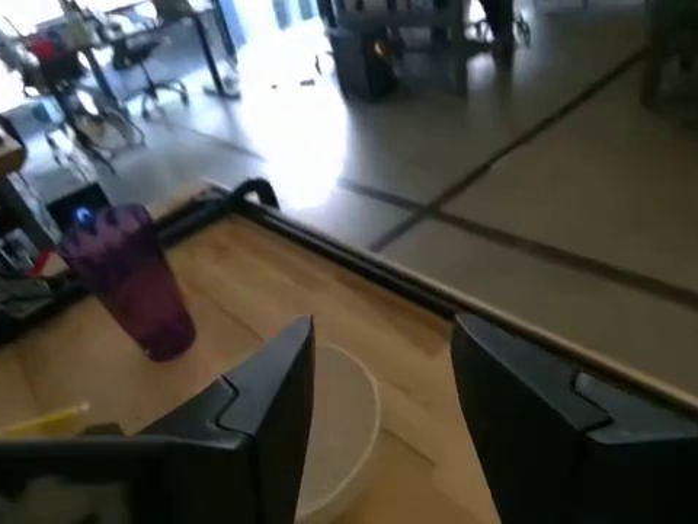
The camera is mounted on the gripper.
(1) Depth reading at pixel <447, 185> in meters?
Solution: 2.31 meters
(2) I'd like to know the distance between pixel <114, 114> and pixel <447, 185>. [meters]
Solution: 2.85 meters
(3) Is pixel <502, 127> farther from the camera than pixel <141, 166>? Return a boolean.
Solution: false
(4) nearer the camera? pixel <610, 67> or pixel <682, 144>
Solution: pixel <682, 144>
